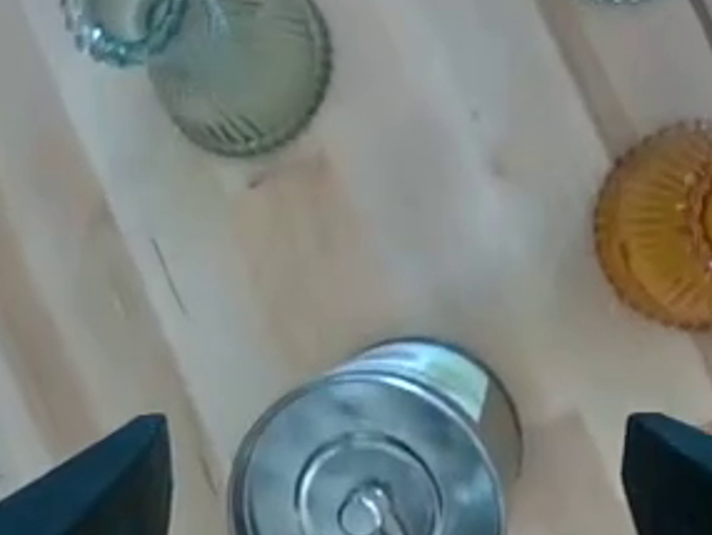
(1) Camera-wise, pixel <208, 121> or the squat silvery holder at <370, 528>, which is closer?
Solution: the squat silvery holder at <370, 528>
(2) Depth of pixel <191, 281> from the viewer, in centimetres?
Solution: approx. 31.6 centimetres
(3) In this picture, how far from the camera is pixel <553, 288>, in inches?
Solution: approx. 11.2 inches
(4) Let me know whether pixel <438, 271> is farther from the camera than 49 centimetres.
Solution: no
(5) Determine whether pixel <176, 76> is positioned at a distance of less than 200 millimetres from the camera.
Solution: no
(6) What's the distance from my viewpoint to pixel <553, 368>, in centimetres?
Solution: approx. 28.5 centimetres
